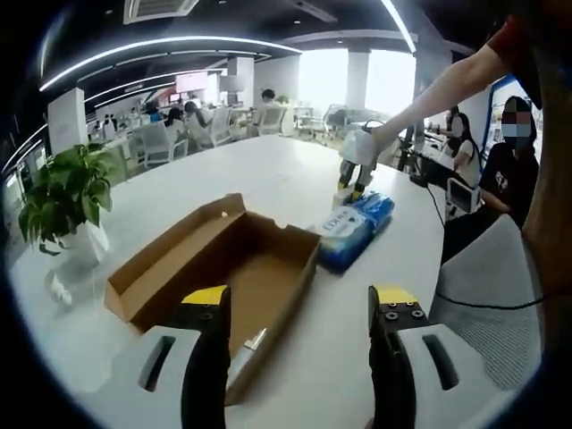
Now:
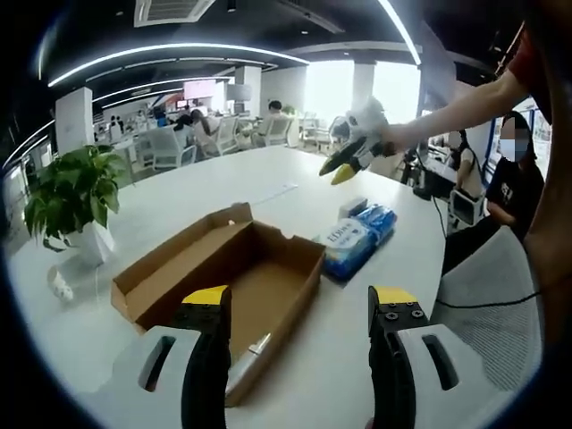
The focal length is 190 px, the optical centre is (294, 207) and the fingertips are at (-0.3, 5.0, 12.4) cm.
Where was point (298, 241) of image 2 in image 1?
[292, 231]
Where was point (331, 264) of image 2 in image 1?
[327, 254]
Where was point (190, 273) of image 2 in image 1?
[183, 268]
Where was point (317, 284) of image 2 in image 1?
[313, 275]
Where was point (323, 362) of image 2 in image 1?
[321, 356]
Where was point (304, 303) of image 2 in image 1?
[300, 295]
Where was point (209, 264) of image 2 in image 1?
[202, 258]
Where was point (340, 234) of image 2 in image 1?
[336, 223]
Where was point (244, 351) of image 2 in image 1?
[240, 346]
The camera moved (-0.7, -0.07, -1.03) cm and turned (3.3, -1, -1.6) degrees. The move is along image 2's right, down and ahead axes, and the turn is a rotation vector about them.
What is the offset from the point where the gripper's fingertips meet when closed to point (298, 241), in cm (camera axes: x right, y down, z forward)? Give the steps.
In image 1: (292, 231)
Lens distortion: small
Corrected for the turn = (292, 231) rotated by (-3.3, 1, 1.6) degrees = (294, 242)
Parallax in x = 294 - 298 = -4 px, too small to triangulate
Depth ≈ 33.0 cm
Right of the camera ≈ 0.7 cm
Down from the camera ≈ 6.1 cm
Offset = (right, down, depth) - fingertips = (0.7, 6.1, 33.0) - (-0.3, 5.0, 12.4) = (1.0, 1.1, 20.6) cm
Is that point where the fingertips would close? no
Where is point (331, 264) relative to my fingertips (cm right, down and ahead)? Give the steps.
In image 1: (327, 254)
Lens distortion: small
Corrected for the turn = (327, 254) rotated by (-3.3, 1, 1.6) degrees = (329, 267)
Parallax in y = 267 - 264 = 3 px, too small to triangulate
Depth ≈ 34.4 cm
Right of the camera ≈ 7.1 cm
Down from the camera ≈ 11.0 cm
Offset = (right, down, depth) - fingertips = (7.1, 11.0, 34.4) - (-0.3, 5.0, 12.4) = (7.4, 6.0, 22.0) cm
Is that point where the fingertips would close? no
